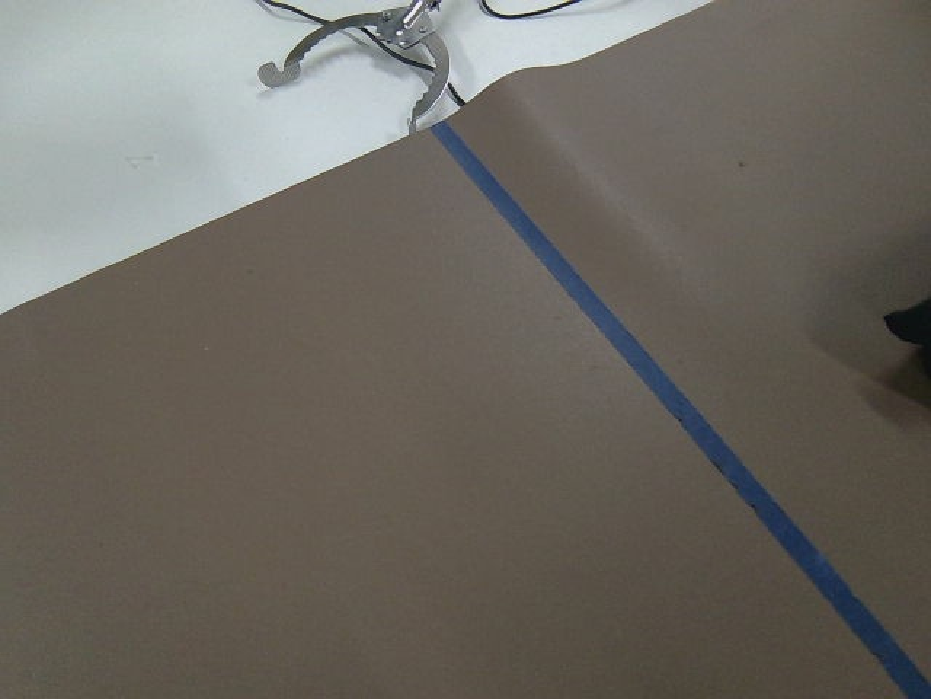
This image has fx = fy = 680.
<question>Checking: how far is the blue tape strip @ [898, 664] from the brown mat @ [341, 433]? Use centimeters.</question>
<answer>Approximately 22.8 cm</answer>
